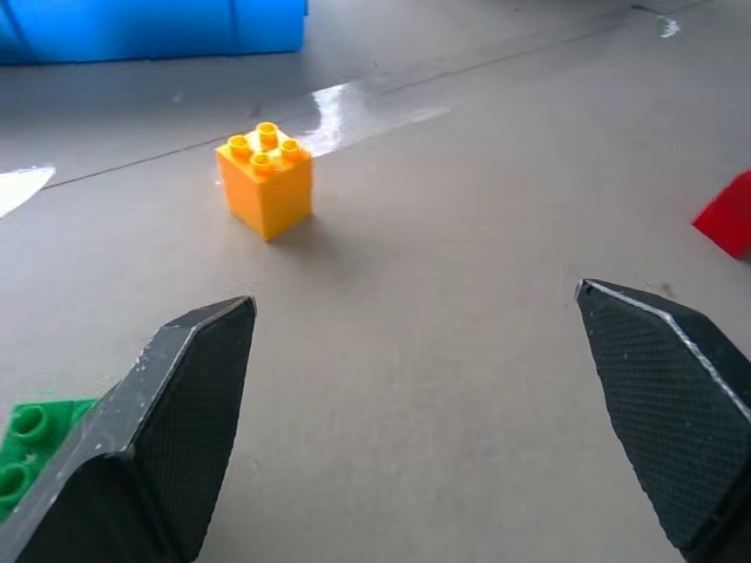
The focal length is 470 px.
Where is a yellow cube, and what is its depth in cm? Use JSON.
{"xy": [264, 164], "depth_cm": 18.8}
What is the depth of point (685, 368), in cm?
6.8
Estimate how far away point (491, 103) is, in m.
0.314
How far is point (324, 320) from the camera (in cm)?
19.2
